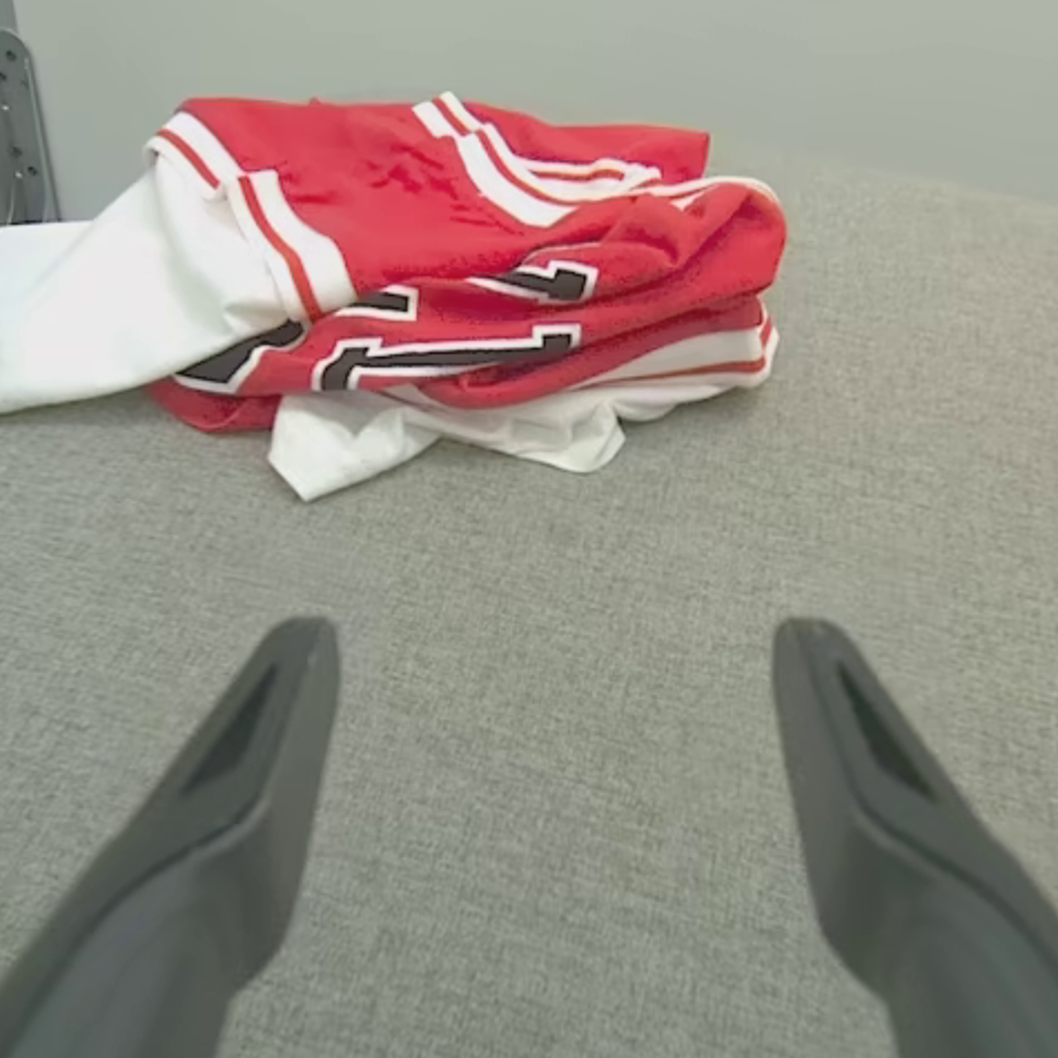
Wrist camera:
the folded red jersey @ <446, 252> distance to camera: 27 centimeters
